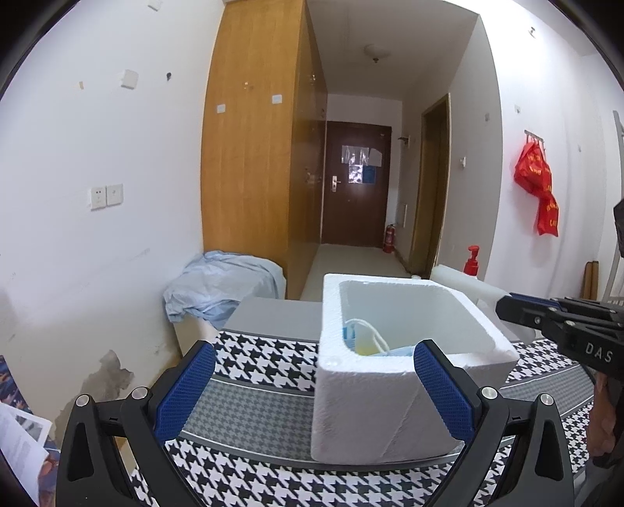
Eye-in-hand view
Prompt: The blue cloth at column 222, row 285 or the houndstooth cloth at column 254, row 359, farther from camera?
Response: the blue cloth

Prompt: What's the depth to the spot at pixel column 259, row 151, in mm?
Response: 1242 mm

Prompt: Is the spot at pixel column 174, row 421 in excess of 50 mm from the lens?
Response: yep

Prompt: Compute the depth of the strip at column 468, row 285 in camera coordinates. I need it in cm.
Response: 16.2 cm

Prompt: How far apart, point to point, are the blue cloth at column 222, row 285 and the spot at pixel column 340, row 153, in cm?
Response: 312.5 cm

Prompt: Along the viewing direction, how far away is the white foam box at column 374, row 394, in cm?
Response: 14.9 cm

